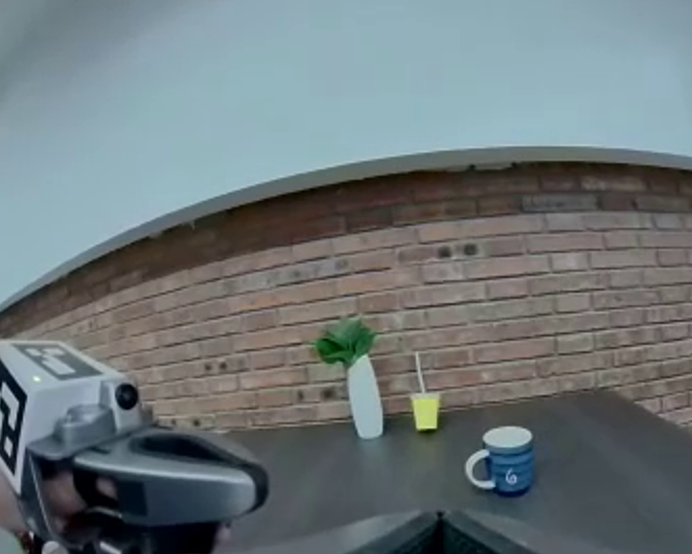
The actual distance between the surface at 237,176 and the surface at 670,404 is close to 147.2cm.
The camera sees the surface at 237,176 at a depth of 89.5cm.
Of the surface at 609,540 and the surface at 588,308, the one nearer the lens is the surface at 609,540.
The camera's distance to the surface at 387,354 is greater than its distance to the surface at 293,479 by 29.9cm.
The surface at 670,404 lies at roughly 59.0cm from the camera.
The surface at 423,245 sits 87.2cm from the camera.
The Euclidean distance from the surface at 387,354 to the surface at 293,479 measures 42.4cm.
